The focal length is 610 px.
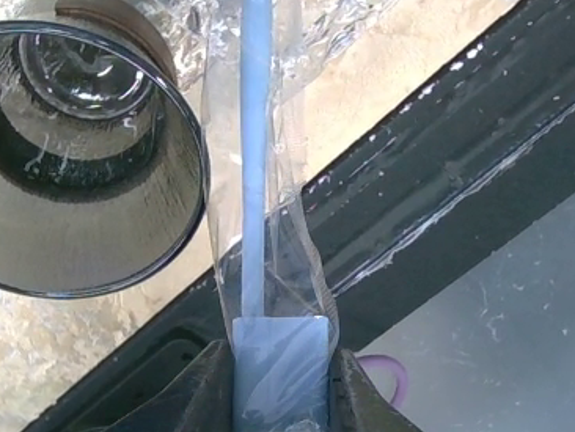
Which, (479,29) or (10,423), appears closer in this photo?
(479,29)

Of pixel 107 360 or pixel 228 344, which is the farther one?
pixel 107 360

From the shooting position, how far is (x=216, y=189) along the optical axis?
171 millimetres

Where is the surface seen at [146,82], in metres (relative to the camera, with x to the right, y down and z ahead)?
(-0.057, -0.054, 0.255)

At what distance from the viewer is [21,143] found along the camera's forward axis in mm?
222

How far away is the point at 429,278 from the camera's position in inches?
13.91

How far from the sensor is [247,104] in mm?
155

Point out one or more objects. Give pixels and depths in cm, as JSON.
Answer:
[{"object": "smoky cup", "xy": [40, 162], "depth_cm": 22.4}, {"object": "toothbrush", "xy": [255, 135], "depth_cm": 15.3}]

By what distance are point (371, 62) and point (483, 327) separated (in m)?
0.194

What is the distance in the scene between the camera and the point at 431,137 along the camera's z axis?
1.011 feet

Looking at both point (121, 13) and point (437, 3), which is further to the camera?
point (437, 3)

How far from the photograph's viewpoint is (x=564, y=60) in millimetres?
296

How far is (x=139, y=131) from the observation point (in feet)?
0.798

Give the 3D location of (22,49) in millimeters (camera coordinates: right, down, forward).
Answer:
(-101, -64, 242)

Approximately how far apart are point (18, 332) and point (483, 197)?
0.860ft

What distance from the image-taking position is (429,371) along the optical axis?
0.399 m

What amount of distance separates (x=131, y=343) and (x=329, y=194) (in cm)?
14.3

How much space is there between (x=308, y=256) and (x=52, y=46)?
16.0 centimetres
